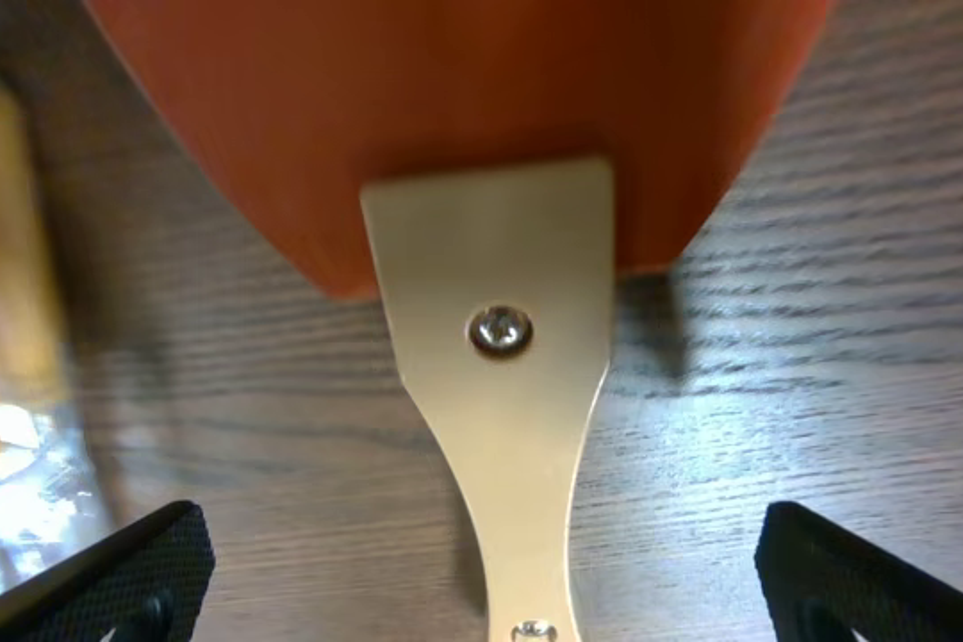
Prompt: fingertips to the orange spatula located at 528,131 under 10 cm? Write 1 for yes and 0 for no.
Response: 1

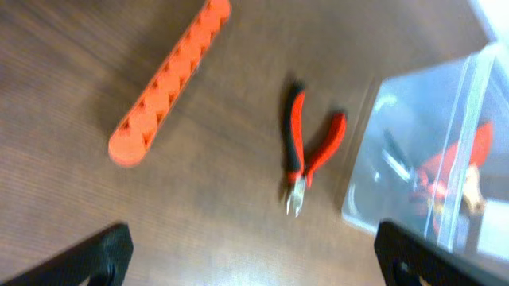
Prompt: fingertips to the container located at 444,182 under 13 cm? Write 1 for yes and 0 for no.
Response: 0

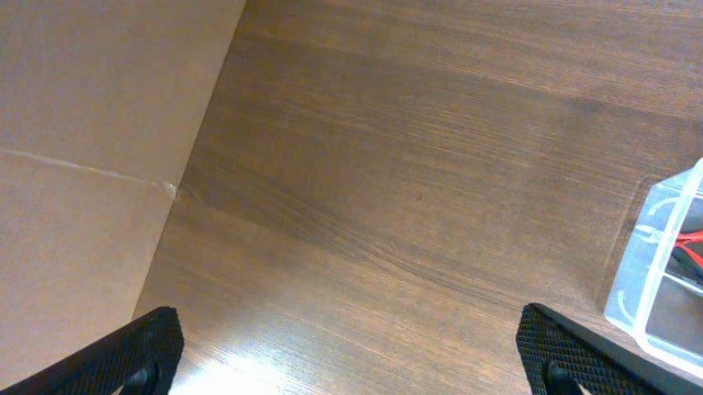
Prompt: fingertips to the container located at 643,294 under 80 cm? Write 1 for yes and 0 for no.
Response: 1

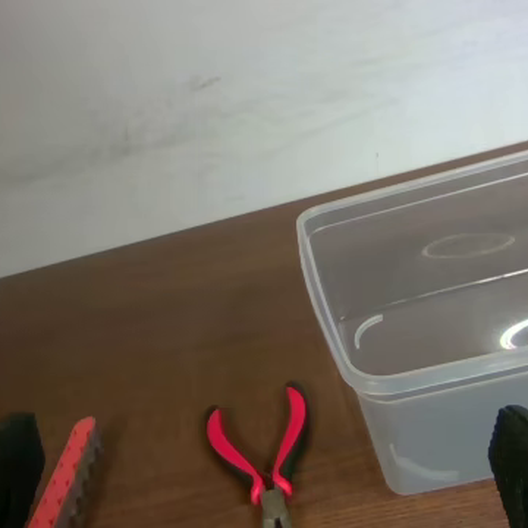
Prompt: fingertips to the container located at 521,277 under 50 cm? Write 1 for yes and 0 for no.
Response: 1

